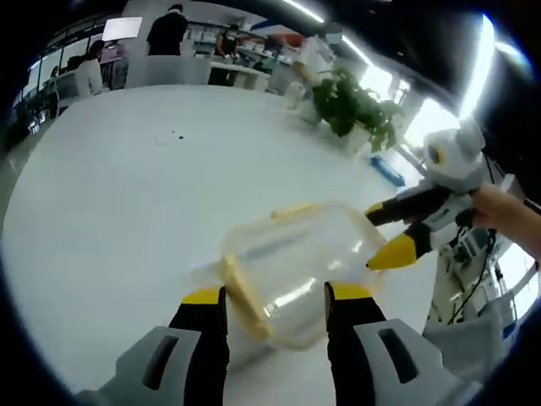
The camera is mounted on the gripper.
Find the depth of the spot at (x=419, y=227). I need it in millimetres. Approx. 127 millimetres
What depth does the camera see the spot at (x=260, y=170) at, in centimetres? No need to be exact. Approx. 33 centimetres
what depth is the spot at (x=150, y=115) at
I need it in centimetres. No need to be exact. Approx. 35 centimetres
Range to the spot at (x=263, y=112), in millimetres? Approx. 605 millimetres
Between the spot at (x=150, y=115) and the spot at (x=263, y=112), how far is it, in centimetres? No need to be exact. Approx. 40 centimetres
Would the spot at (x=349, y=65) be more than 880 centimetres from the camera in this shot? No
